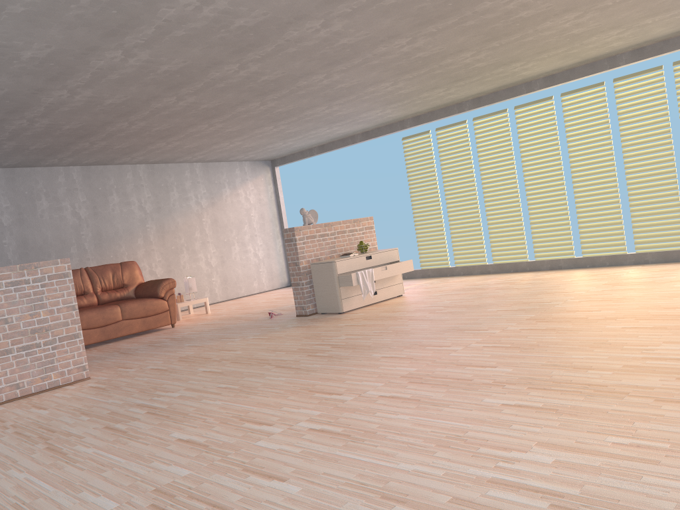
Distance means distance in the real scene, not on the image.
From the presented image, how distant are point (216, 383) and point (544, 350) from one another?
223 centimetres

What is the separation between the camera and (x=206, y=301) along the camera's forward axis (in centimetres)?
883

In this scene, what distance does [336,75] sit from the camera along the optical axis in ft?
19.2

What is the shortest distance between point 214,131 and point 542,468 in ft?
21.5

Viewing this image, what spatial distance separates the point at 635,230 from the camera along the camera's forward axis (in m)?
7.02

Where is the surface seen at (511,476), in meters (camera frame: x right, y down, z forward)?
(0.60, 0.77, 2.06)

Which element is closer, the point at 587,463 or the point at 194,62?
the point at 587,463

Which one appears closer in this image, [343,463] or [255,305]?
[343,463]

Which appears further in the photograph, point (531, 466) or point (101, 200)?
point (101, 200)

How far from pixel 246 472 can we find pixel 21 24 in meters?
3.00

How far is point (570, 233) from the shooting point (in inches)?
297

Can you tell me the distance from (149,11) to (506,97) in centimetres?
544

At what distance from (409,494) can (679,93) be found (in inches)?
246

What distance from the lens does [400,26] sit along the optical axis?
4696mm

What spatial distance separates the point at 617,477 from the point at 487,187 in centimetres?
666

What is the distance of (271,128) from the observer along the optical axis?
8128 millimetres

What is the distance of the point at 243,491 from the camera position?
2.27 m

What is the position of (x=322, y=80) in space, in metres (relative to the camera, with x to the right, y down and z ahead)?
(-0.18, -1.77, 5.96)

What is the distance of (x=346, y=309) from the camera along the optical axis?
6.69 meters

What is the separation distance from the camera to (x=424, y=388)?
129 inches

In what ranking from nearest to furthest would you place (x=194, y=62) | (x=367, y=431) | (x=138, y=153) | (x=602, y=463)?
1. (x=602, y=463)
2. (x=367, y=431)
3. (x=194, y=62)
4. (x=138, y=153)

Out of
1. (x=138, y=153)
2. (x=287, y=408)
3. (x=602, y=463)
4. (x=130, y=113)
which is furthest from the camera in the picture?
(x=138, y=153)

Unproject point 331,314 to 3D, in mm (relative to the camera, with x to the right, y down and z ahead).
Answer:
(-95, 682, 6762)
